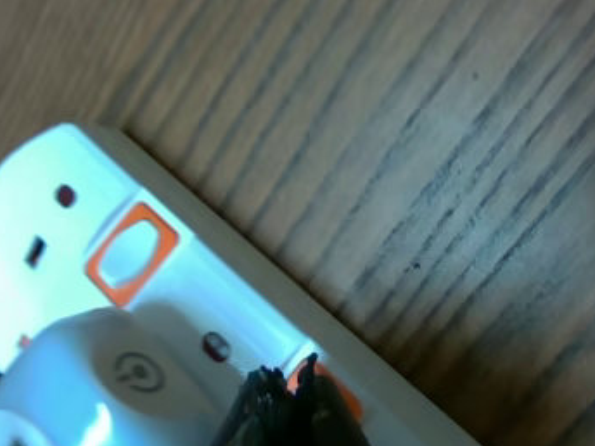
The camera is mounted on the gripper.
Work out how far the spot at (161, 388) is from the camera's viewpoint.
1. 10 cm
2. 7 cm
1. 10 cm
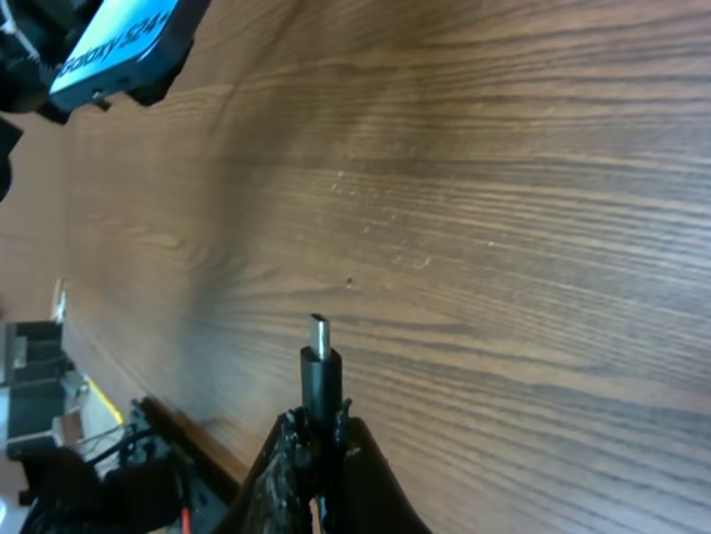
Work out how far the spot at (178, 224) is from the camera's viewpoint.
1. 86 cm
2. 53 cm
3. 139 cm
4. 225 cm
2. 53 cm
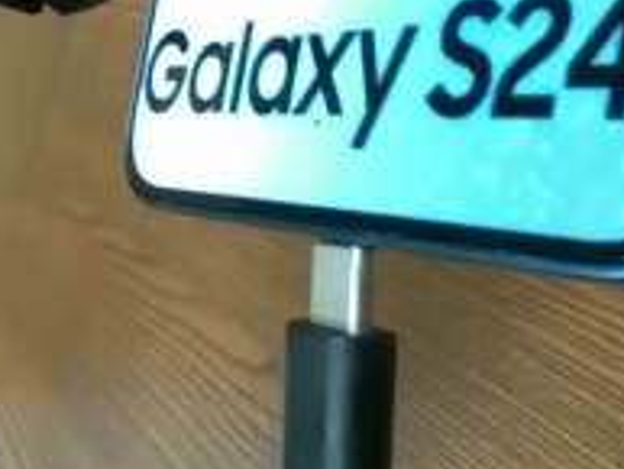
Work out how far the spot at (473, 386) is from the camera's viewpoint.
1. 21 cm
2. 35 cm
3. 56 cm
2. 35 cm
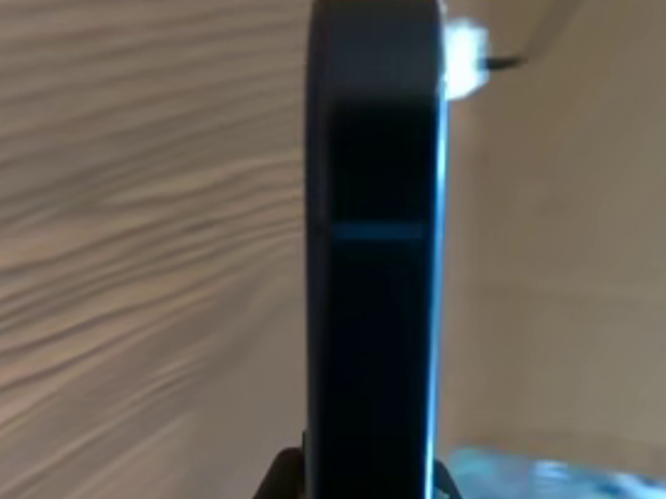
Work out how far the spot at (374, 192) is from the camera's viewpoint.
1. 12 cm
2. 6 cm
2. 6 cm
